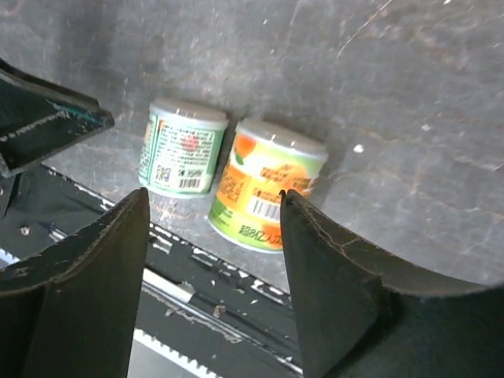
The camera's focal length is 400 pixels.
Measuring the pale lid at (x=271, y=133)'s sideways offset from the gripper along the camera's right-to-left axis, is it positive or negative? Answer in JSON.
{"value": "negative"}

After giving the photo a quarter turn to the right, is the gripper below or above the pale lid? Answer in JSON.
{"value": "above"}

